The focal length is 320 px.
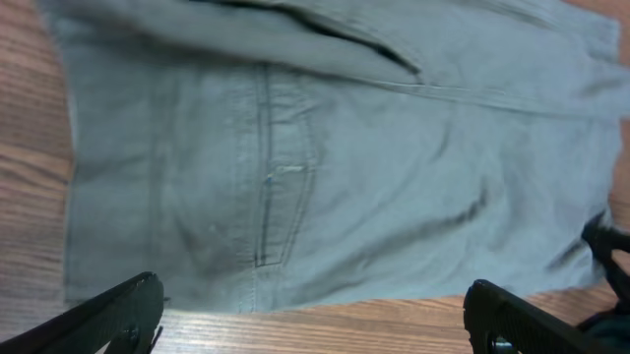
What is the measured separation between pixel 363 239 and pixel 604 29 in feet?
1.169

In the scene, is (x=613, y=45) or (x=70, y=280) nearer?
(x=70, y=280)

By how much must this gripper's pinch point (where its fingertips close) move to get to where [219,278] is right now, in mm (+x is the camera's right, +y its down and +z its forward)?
(-63, 33, 117)

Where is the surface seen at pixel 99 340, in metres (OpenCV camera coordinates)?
(-0.047, 0.036, 0.069)

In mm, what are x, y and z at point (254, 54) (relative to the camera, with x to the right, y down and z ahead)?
(-39, -79, 204)

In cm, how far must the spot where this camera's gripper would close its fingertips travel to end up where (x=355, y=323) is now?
19.6

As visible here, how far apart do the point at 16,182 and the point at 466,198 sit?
12.73 inches

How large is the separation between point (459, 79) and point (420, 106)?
4.7cm

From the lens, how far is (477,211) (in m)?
0.301

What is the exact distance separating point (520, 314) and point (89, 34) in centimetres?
22.3

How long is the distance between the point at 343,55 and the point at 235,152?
102 millimetres

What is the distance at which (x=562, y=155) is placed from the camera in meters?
0.345

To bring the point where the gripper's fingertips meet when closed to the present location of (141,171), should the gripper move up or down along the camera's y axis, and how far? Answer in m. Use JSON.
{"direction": "up", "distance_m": 0.038}

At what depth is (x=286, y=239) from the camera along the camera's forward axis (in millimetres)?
225

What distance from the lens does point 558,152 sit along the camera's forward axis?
0.341 metres

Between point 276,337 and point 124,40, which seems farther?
point 276,337

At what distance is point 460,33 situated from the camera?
0.883ft

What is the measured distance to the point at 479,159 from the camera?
296 mm

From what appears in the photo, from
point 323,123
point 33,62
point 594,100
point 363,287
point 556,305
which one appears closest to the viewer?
point 33,62

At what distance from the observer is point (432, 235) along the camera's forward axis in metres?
0.282

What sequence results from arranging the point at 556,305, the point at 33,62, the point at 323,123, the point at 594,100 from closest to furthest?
the point at 33,62 → the point at 323,123 → the point at 594,100 → the point at 556,305

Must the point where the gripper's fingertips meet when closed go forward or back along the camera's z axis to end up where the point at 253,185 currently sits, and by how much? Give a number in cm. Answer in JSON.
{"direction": "forward", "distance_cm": 11.9}

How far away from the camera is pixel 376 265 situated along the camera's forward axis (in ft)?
0.856

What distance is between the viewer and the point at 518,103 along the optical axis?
1.001ft

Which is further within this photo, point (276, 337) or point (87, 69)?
point (276, 337)

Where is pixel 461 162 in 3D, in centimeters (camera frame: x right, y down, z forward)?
(13.0, -1.4, 28.6)

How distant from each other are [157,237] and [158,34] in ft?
0.392
